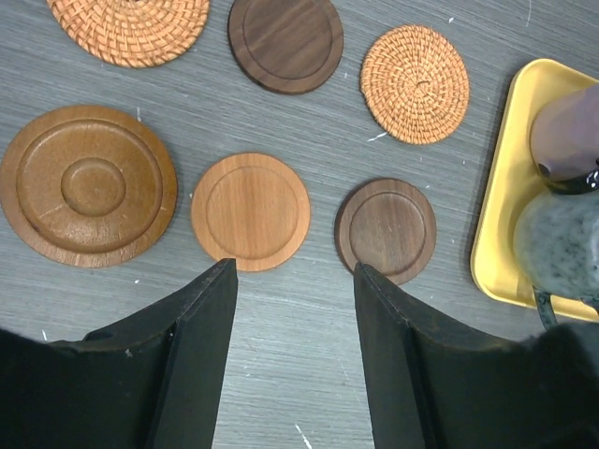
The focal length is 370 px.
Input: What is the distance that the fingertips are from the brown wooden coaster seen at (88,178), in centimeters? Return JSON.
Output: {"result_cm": 18}
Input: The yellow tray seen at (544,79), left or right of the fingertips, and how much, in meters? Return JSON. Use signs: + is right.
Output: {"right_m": 0.23}
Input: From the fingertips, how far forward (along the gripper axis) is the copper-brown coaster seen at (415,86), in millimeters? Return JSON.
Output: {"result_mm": 202}
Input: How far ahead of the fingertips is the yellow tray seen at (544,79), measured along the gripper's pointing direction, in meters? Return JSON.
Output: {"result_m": 0.24}
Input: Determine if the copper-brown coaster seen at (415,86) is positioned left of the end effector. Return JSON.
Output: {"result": false}
